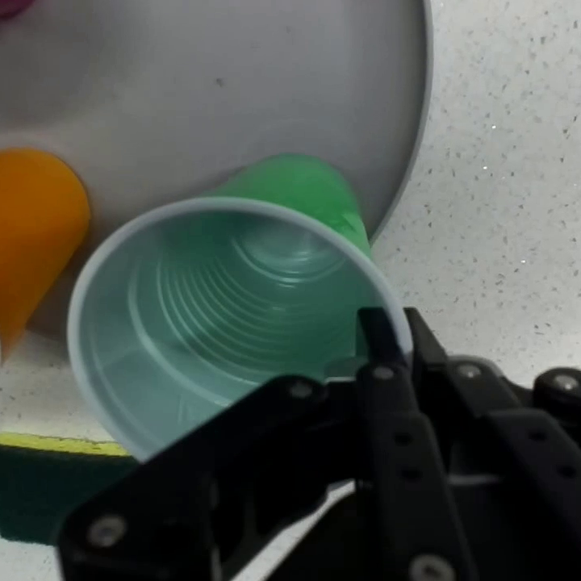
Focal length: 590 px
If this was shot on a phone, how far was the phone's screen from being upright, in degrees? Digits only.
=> 67
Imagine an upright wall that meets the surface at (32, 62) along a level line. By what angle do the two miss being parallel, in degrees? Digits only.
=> 89
